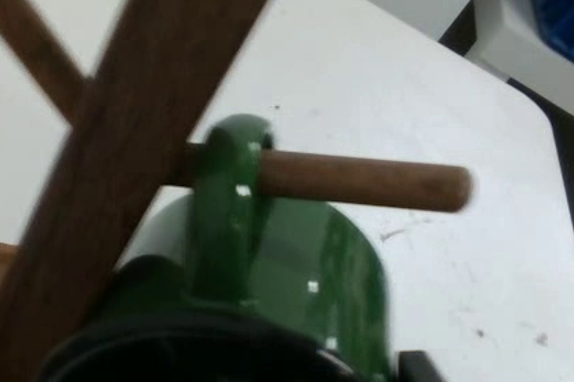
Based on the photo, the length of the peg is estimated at 0.043 m.
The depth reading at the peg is 0.169 m.
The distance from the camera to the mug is 0.181 m.
